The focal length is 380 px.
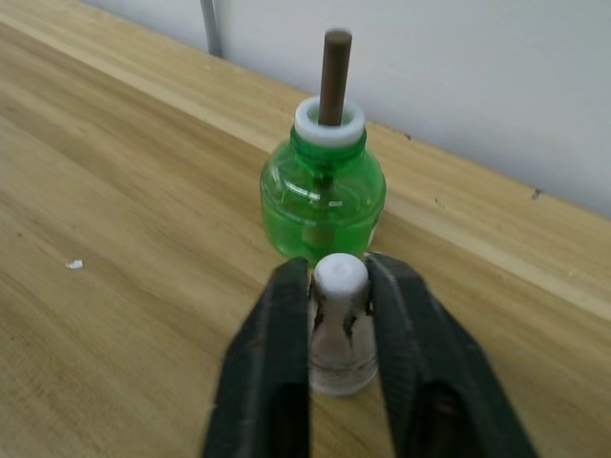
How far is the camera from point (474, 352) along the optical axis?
0.07 meters

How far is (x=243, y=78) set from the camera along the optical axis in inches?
8.55

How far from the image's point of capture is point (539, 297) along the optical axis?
13.6cm

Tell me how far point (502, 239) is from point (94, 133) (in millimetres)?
198

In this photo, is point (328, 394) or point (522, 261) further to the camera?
point (522, 261)

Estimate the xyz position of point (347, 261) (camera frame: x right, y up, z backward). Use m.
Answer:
(0.010, -0.009, -0.090)

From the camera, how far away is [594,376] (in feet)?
0.39

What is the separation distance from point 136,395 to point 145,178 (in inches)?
3.64

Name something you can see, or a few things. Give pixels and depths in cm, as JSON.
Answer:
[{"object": "mosquito repellent heater", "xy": [323, 196], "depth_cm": 11.3}]

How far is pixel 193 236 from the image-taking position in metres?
0.15

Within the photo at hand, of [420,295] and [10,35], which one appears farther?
[10,35]

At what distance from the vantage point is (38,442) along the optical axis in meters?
0.10

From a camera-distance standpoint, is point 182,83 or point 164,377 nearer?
point 164,377

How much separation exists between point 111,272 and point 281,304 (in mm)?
93

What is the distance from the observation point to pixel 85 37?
247mm

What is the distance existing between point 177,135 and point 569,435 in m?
0.19

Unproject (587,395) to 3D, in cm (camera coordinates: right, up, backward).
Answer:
(8.8, -5.3, -11.5)

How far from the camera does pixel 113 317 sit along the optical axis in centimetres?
12.6
